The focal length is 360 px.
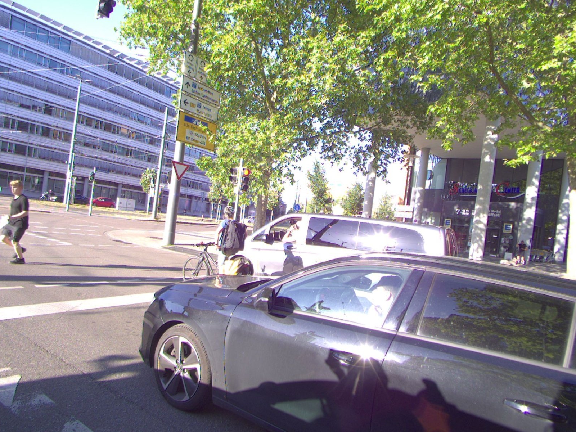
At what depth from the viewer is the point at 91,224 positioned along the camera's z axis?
20.9m

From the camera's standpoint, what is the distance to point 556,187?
36.8m

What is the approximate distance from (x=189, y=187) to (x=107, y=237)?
6386 centimetres

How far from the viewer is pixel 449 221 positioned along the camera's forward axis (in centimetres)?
3502

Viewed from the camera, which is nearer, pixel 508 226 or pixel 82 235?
pixel 82 235

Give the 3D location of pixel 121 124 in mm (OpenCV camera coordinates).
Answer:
(-29559, -15567, 63208)

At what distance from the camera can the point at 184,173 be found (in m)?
14.9

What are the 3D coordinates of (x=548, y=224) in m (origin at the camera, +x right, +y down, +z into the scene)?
(24.95, 0.81, 34.28)

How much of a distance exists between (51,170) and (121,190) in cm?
1230

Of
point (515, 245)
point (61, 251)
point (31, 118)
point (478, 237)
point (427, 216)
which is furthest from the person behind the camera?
point (31, 118)

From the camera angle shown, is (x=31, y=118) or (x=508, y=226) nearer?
(x=508, y=226)

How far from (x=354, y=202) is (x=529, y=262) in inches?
848

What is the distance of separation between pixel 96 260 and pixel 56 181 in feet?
188

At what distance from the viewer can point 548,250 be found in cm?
3091

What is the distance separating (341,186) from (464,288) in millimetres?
48188

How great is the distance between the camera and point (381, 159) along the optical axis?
1942 centimetres

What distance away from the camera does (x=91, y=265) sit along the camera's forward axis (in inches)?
328

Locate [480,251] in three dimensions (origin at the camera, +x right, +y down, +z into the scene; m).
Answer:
(12.29, 2.21, 22.83)

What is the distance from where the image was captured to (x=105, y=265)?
8593mm

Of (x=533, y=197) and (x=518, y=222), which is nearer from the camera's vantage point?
(x=533, y=197)

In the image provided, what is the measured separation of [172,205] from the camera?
75.2 meters

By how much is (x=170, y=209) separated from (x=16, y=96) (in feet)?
103

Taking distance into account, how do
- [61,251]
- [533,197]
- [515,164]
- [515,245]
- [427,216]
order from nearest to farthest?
[61,251] → [515,164] → [533,197] → [515,245] → [427,216]
